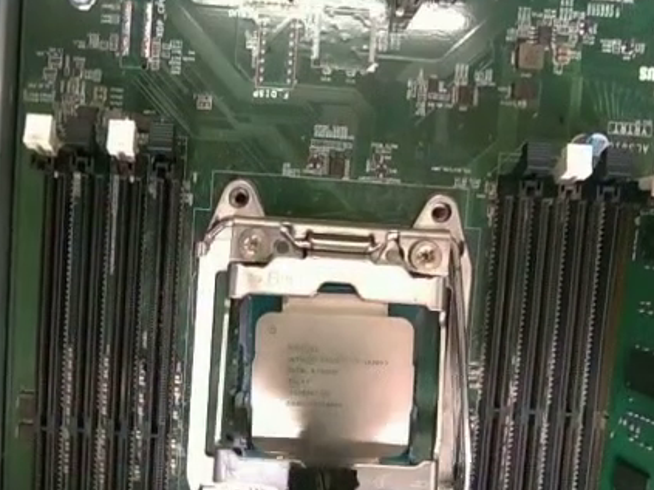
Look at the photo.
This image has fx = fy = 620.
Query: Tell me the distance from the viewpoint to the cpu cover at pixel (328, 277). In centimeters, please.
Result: 16.5 centimeters.
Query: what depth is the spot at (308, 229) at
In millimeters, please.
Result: That's 166 millimeters.
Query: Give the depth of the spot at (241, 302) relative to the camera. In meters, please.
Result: The camera is 0.166 meters from the spot at (241, 302).
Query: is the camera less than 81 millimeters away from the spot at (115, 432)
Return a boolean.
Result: false
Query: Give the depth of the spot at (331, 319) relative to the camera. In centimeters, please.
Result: 16.5 centimeters, roughly.
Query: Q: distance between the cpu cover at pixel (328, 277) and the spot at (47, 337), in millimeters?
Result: Just about 80 millimeters.
